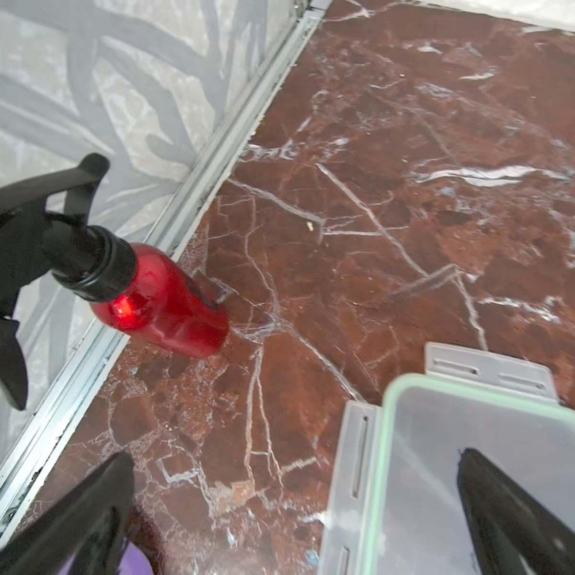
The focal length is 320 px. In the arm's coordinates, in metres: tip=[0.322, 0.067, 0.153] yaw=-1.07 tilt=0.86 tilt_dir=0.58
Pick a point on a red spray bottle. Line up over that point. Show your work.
Red spray bottle: pixel (163, 309)
Going straight down, the gripper lands at: (314, 443)
Offset right in the image ≈ -0.079 m
Offset up in the image ≈ 0.067 m
Image right, in the arm's axes = (cos(yaw), sin(yaw)) = (cos(-1.07), sin(-1.07)) = (0.480, -0.877)
Image up, in the arm's axes = (-sin(yaw), cos(yaw)) = (0.877, 0.480)
Move = offset right · image right + offset up · image up = -0.079 · (0.480, -0.877) + 0.067 · (0.877, 0.480) = (0.021, 0.101) m
Target = tip + move = (0.322, 0.067) + (0.021, 0.101) = (0.343, 0.168) m
Distance to move = √(0.021² + 0.101²) = 0.103 m
Lined up already (within 0.02 m)? 0.103 ≥ 0.02, so no
